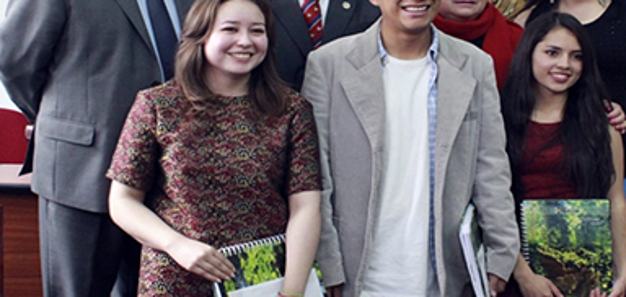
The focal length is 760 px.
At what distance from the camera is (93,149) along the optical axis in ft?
6.32

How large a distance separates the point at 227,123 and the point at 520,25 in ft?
4.23

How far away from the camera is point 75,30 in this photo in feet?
6.35

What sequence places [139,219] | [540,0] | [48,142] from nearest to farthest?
[139,219] → [48,142] → [540,0]

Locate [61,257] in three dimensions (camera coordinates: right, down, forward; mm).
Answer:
(-633, 272, 1978)

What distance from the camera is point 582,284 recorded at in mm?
1993

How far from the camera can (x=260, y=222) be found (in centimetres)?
171

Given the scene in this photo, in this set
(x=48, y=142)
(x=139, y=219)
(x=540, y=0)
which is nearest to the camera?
(x=139, y=219)

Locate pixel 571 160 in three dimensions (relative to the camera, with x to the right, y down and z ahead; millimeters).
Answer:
(703, 34, 2016)

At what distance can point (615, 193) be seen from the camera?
2.09 meters

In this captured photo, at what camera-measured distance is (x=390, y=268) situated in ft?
5.93

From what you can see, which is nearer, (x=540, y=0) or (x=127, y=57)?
(x=127, y=57)

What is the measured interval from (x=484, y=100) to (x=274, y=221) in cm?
62

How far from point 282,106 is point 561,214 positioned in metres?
0.81

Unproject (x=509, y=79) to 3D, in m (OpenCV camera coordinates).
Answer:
(0.57, -0.20, 2.15)

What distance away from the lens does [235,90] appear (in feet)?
5.77

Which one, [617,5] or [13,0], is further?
[617,5]

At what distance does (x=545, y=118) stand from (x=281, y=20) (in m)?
0.82

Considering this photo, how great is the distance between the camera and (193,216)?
168cm

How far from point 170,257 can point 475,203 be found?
0.75m

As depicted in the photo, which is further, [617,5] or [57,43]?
[617,5]

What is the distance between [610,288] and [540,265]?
8.4 inches

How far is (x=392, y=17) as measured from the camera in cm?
186
